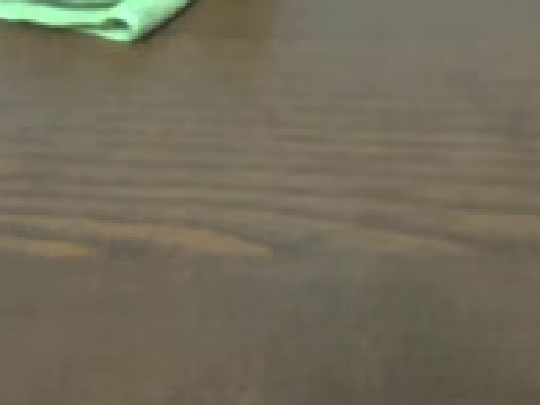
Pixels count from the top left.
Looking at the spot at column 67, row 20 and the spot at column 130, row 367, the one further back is the spot at column 67, row 20.
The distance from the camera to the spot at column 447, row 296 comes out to 31 centimetres.
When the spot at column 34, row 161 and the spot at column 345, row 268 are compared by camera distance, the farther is the spot at column 34, row 161.
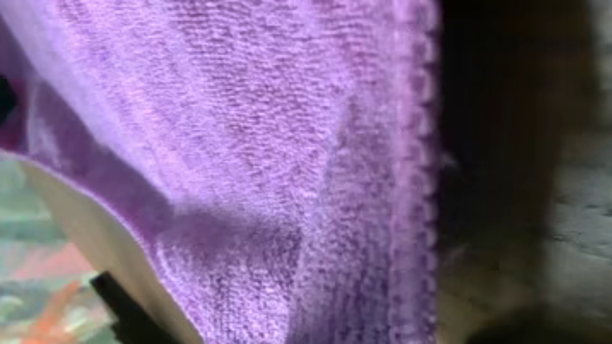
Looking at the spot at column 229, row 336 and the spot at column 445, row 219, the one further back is the spot at column 229, row 336.
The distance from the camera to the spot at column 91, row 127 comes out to 22 centimetres.
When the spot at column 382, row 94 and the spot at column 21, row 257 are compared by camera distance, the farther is the spot at column 21, row 257.
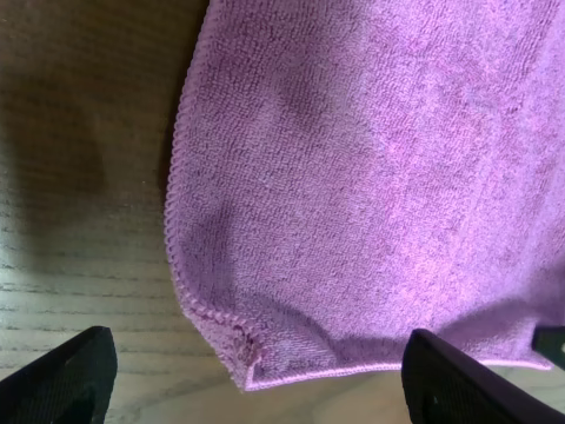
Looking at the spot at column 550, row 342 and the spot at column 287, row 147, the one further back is the spot at column 550, row 342.
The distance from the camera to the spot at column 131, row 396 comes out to 15 centimetres.
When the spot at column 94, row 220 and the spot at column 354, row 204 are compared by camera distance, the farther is the spot at column 354, row 204.
